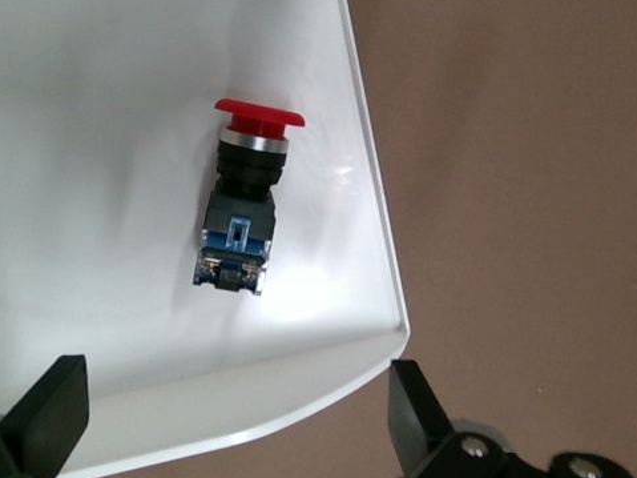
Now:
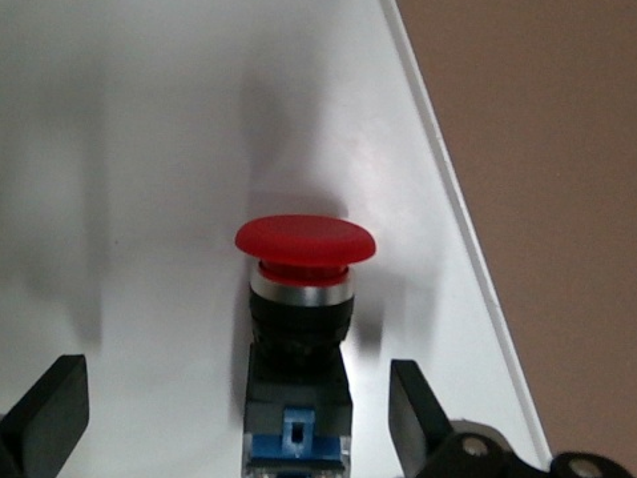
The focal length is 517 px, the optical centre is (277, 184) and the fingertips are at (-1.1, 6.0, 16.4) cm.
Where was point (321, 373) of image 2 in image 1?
[258, 200]
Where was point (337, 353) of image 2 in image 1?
[269, 193]
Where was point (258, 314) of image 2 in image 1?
[222, 155]
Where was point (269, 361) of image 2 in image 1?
[225, 188]
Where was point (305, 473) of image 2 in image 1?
[238, 262]
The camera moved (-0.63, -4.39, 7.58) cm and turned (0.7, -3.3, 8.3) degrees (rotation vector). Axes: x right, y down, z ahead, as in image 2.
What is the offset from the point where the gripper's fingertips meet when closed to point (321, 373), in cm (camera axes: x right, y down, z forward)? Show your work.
Match in image 1: (258, 200)
Lens distortion: small
Without the rotation = (258, 200) rotated by (-0.7, 3.3, -8.3) degrees = (291, 207)
Parallax in y = 207 - 373 = -166 px
Pixels from centre = 207 - 184 = 23 px
Depth = (focal length × move down - pixels from centre × move ahead) / parallax = (517 × (-4.39) - 23 × 7.58) / (-166) = (-2269.63 - 174.34) / (-166) = -2443.97 / (-166) = 14.7 cm
Right of the camera = (x - centre x) × depth / focal length = (321 - 277) × 14.7 / 517 = 1.3 cm
Down from the camera = (y - centre y) × depth / focal length = (373 - 184) × 14.7 / 517 = 5.4 cm
Offset = (right, down, depth) - fingertips = (1.3, 5.4, 14.7) - (-1.1, 6.0, 16.4) = (2.4, -0.6, -1.7) cm
Would closing now pinch that exact spot? maybe
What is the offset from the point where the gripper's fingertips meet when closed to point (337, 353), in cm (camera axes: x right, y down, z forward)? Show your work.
Match in image 1: (269, 193)
Lens distortion: small
Without the rotation = (269, 193) rotated by (-0.7, 3.3, -8.3) degrees = (301, 198)
Parallax in y = 198 - 353 = -155 px
Pixels from centre = 198 - 184 = 14 px
Depth = (focal length × move down - pixels from centre × move ahead) / parallax = (517 × (-4.39) - 14 × 7.58) / (-155) = (-2269.63 - 106.12) / (-155) = -2375.75 / (-155) = 15.3 cm
Right of the camera = (x - centre x) × depth / focal length = (337 - 277) × 15.3 / 517 = 1.8 cm
Down from the camera = (y - centre y) × depth / focal length = (353 - 184) × 15.3 / 517 = 5.0 cm
Offset = (right, down, depth) - fingertips = (1.8, 5.0, 15.3) - (-1.1, 6.0, 16.4) = (2.9, -1.0, -1.1) cm
Would closing now pinch that exact spot? maybe
